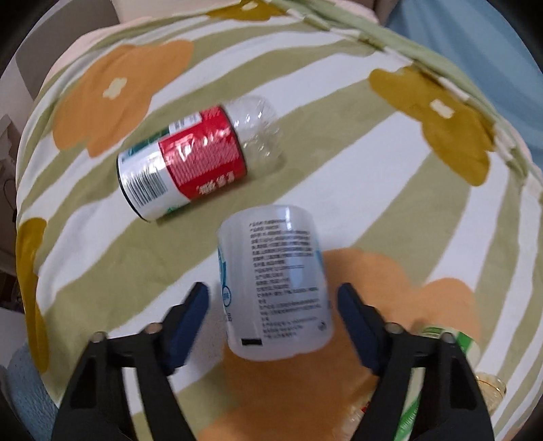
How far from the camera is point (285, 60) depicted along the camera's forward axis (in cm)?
21.7

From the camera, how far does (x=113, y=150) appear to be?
7.03 inches

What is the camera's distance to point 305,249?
9.4 centimetres

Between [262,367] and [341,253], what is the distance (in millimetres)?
93

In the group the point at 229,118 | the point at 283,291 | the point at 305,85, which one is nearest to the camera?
the point at 283,291

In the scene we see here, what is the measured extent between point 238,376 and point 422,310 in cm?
13.9

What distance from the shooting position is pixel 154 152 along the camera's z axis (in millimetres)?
112

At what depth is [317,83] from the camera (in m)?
0.20

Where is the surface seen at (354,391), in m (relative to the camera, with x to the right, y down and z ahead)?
(0.056, 0.108, 0.101)

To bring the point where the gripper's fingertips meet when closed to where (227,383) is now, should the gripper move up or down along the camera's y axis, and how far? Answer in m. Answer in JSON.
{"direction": "down", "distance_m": 0.061}

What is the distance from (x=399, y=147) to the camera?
16.9 centimetres

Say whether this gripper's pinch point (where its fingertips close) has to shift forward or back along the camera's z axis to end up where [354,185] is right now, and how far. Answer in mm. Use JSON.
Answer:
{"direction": "forward", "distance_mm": 28}

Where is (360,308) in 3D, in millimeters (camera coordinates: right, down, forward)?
(40, 35, 83)

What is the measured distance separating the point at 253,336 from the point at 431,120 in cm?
30.1

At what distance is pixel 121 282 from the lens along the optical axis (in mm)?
128

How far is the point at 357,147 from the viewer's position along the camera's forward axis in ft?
0.56

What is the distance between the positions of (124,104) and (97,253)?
0.23m

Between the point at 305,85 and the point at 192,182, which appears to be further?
the point at 305,85

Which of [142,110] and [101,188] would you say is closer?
[101,188]

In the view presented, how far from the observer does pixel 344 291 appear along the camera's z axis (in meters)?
0.10

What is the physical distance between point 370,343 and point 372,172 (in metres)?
0.14

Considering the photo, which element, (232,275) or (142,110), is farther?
(142,110)

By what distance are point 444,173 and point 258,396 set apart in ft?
0.85

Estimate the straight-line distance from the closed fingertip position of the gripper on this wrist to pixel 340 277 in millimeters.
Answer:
46

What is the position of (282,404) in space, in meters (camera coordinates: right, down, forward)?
(0.007, 0.112, 0.100)

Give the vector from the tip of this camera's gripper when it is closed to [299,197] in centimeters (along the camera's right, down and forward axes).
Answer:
(1.9, -6.2, 2.5)

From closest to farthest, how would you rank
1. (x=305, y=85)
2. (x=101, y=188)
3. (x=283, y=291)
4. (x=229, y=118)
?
(x=283, y=291)
(x=229, y=118)
(x=101, y=188)
(x=305, y=85)
